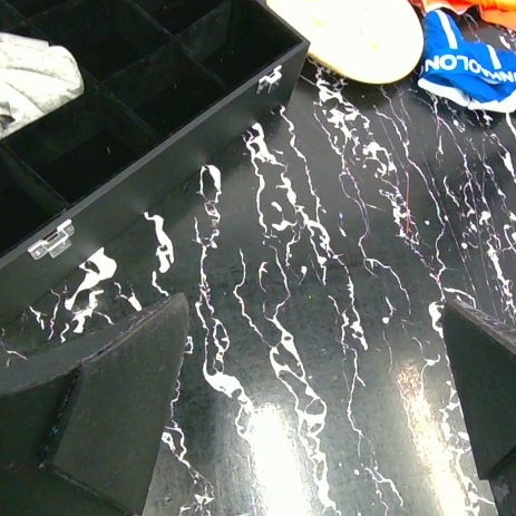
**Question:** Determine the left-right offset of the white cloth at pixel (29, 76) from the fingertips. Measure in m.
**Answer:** 0.219 m left, more or less.

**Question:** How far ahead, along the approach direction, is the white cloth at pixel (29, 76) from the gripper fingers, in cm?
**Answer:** Around 22.6 cm to go.

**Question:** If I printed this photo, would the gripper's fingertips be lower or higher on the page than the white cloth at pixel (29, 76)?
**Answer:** In the photo, the gripper's fingertips appear lower than the white cloth at pixel (29, 76).

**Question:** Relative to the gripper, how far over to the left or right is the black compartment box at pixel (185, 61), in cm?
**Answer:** 12.2 cm left to line up with the black compartment box at pixel (185, 61).

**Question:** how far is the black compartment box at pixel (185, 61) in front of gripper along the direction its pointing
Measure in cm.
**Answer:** About 29.6 cm, forward only.

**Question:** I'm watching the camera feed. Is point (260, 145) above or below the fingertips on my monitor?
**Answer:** Point (260, 145) appears above the fingertips in the picture.

